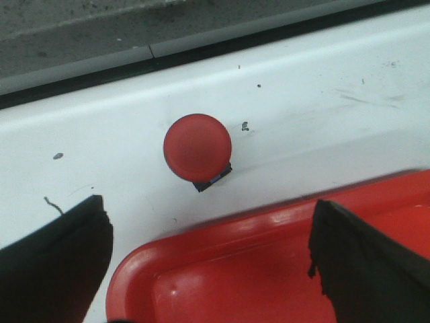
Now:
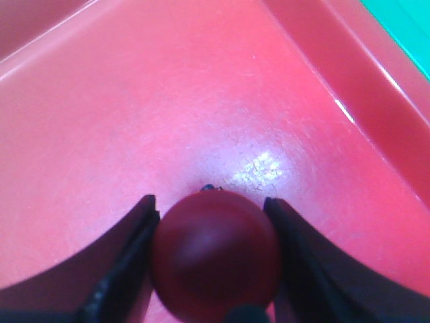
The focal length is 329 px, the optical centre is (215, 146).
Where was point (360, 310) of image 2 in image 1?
on the gripper
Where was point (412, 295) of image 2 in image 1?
on the gripper
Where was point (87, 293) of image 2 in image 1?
on the gripper
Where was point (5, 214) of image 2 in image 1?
out of view
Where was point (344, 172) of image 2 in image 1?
out of view
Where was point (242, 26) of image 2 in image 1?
out of view
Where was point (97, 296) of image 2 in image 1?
on the gripper
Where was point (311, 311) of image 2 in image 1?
on the gripper
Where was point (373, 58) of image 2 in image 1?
out of view
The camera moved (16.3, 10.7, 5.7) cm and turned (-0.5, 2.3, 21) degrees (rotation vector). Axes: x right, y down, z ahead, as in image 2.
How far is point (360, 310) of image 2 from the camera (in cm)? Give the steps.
Same point in image 1: it moves with the camera, so can't triangulate
Depth ≈ 6.2 cm
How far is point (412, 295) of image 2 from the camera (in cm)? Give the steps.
Same point in image 1: it moves with the camera, so can't triangulate
Depth ≈ 6.6 cm
